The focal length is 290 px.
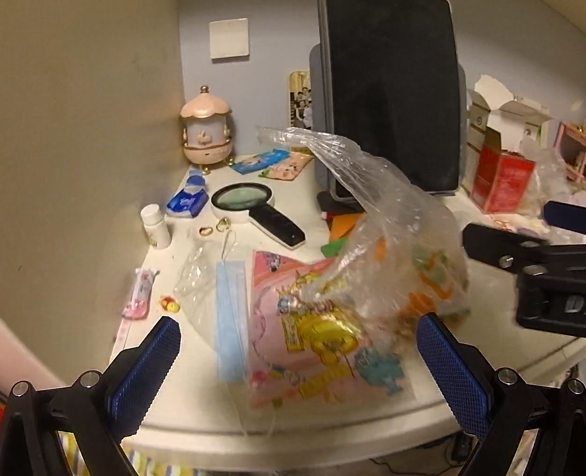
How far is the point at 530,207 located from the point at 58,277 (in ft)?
2.48

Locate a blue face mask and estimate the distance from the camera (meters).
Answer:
[232, 312], 0.312 meters

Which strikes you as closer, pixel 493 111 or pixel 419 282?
pixel 419 282

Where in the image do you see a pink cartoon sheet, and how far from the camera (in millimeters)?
(323,348), 266 millimeters

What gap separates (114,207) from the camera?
0.30m

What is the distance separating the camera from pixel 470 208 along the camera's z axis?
0.49 metres

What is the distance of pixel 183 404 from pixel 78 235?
0.19m

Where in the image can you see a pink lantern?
(205, 129)

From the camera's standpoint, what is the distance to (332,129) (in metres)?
0.34

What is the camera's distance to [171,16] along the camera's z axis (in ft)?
1.36

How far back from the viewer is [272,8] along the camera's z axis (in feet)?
1.54

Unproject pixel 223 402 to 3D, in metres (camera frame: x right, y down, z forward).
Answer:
(-0.065, 0.153, 0.231)

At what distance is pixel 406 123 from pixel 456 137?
0.10m

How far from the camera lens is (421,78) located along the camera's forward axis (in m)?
0.33

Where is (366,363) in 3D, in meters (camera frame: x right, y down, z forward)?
(0.071, 0.123, 0.256)

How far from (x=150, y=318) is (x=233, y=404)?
0.488ft

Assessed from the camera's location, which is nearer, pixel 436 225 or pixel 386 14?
pixel 436 225

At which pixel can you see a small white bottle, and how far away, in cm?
(157, 224), 38.1 cm

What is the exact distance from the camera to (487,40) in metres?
0.50

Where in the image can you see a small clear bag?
(196, 278)

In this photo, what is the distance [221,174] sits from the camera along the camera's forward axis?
1.963ft

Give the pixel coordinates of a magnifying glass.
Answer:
[252,204]

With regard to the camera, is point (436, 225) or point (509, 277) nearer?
point (436, 225)
